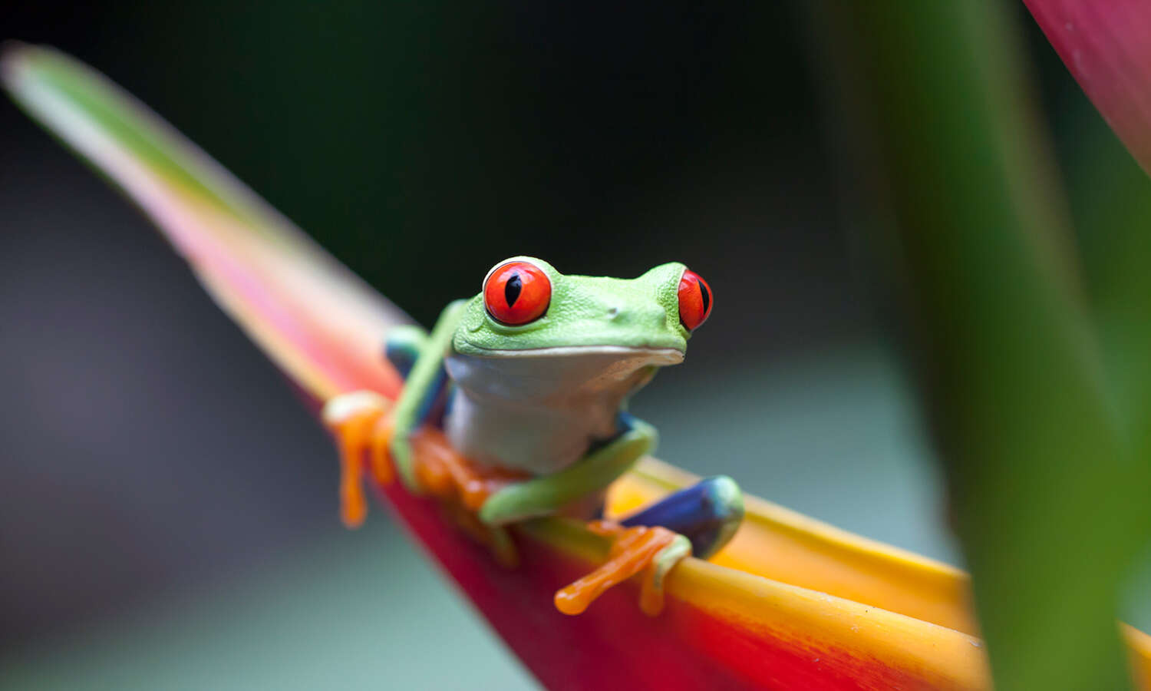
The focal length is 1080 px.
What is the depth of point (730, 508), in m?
0.081
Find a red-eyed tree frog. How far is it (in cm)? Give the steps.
Pixel: (545, 398)
Endpoints: (335, 398), (736, 485)
Size in the image = √((736 - 335)² + (485 - 398)²) = 410 px
Actual size ≈ 3.1 cm
Distance from the camera = focal length × actual size / size in the image = 1080 × 3.1 / 410 = 8.2 cm
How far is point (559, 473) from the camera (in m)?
0.085
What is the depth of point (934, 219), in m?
0.033
